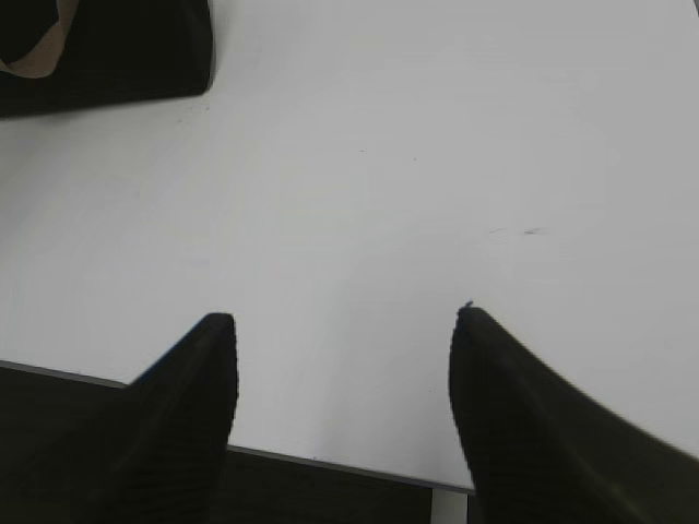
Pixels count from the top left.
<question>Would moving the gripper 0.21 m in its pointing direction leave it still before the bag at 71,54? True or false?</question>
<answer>True.</answer>
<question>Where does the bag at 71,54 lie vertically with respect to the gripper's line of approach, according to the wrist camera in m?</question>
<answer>Up 0.034 m.</answer>
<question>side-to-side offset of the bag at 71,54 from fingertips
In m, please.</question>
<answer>Left 0.202 m.</answer>
